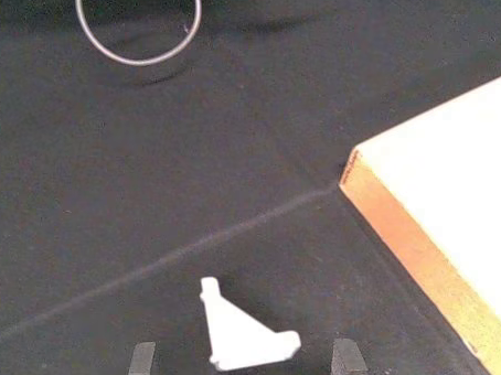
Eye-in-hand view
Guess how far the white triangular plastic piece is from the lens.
7.8 inches
